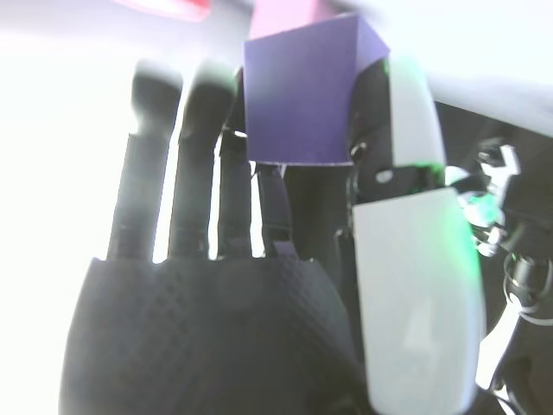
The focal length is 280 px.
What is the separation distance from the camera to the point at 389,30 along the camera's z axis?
0.288 m

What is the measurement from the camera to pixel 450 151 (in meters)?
0.752

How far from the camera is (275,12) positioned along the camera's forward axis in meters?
0.290

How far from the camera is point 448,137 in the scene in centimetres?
74.5
